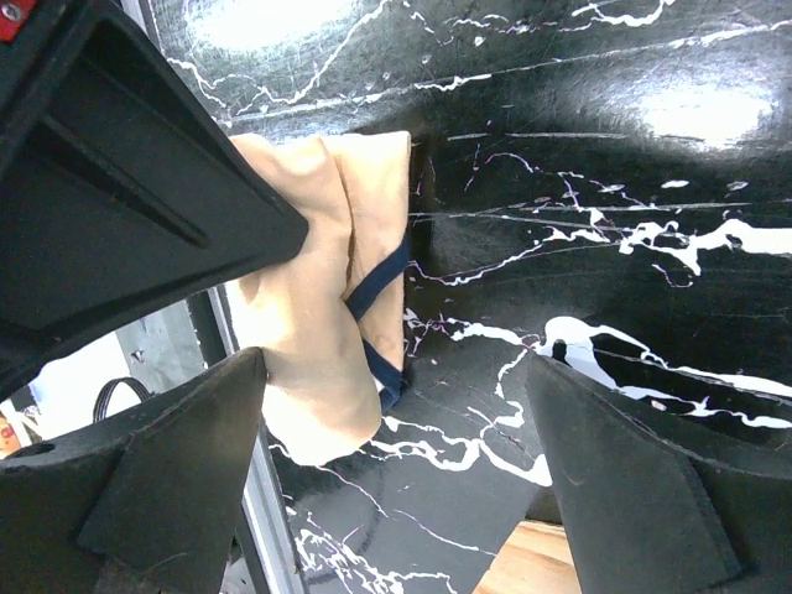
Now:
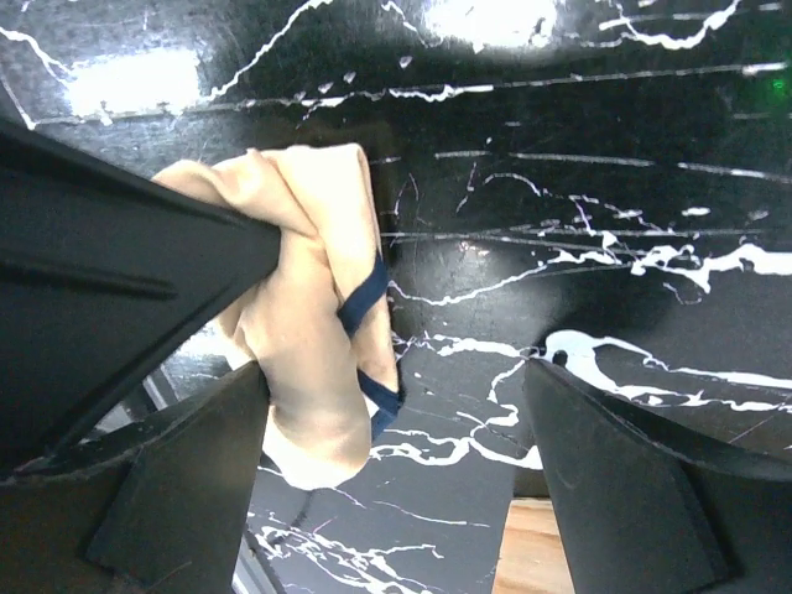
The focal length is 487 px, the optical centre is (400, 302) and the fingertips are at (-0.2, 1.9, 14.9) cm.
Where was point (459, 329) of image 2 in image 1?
[468, 312]
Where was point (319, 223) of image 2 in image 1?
[356, 202]
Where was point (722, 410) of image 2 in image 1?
[732, 424]
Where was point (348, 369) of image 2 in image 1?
[353, 342]
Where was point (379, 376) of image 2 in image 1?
[388, 353]
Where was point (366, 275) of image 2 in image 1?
[391, 252]
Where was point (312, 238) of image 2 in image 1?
[344, 216]
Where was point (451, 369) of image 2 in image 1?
[462, 356]
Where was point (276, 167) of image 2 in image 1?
[329, 149]
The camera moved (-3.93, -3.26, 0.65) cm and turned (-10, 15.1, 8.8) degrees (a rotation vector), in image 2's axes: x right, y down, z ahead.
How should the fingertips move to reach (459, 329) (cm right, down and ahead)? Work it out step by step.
Match in image 1: (468, 312)
Lens distortion: small
Without the rotation = (468, 312) rotated by (10, -15.1, -8.8) degrees = (333, 226)
Shift in x = 333 − 459 = -126 px
Pixels from centre = 333 − 400 = -67 px
Depth = (focal length × move right − pixels from centre × move ahead) / shift = (487 × (-3.93) − (-67) × 0.65) / (-126) = (-1913.91 − (-43.55)) / (-126) = -1870.36 / (-126) = 14.8 cm
Right of the camera = (x − centre x) × depth / focal length = (459 − 400) × 14.8 / 487 = 1.8 cm
Down from the camera = (y − centre y) × depth / focal length = (329 − 302) × 14.8 / 487 = 0.8 cm
From the fingertips = (right, down, depth) − fingertips = (1.8, 0.8, 14.8) − (-0.2, 1.9, 14.9) = (2.0, -1.1, -0.1) cm
Between the fingers? maybe
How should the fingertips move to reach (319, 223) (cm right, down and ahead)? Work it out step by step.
Match in image 1: (356, 202)
Lens distortion: small
Without the rotation = (356, 202) rotated by (10, -15.1, -8.8) degrees = (190, 118)
Shift in x = 190 − 319 = -129 px
Pixels from centre = 190 − 400 = -210 px
Depth = (focal length × move right − pixels from centre × move ahead) / shift = (487 × (-3.93) − (-210) × 0.65) / (-129) = (-1913.91 − (-136.5)) / (-129) = -1777.41 / (-129) = 13.8 cm
Right of the camera = (x − centre x) × depth / focal length = (319 − 400) × 13.8 / 487 = -2.3 cm
Down from the camera = (y − centre y) × depth / focal length = (223 − 302) × 13.8 / 487 = -2.2 cm
From the fingertips = (right, down, depth) − fingertips = (-2.3, -2.2, 13.8) − (-0.2, 1.9, 14.9) = (-2.1, -4.1, -1.1) cm
Between the fingers? no
